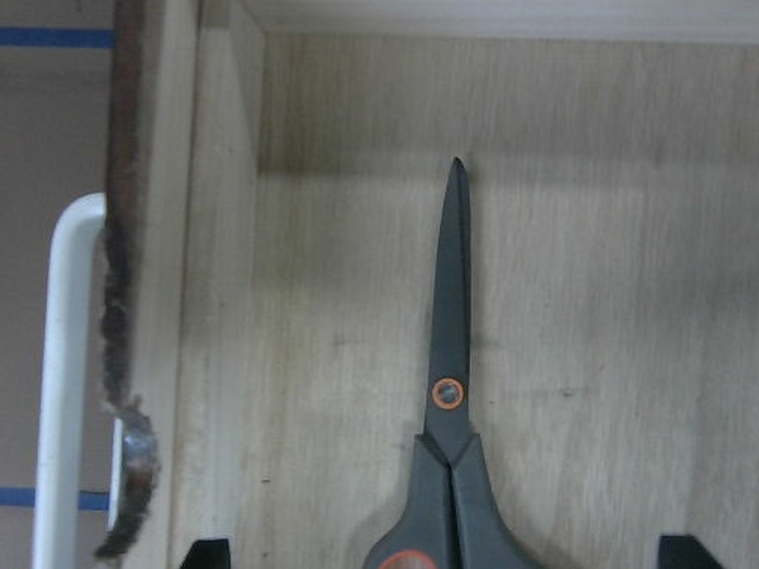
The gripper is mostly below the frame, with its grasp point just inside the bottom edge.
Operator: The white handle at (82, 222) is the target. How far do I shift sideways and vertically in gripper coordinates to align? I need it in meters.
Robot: left: 0.111 meters and up: 0.077 meters
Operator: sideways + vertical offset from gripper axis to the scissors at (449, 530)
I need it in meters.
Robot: right: 0.010 meters and down: 0.029 meters
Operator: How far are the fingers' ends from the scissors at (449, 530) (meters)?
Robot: about 0.083 meters
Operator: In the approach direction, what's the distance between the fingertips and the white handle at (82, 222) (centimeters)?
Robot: about 7.4 centimeters
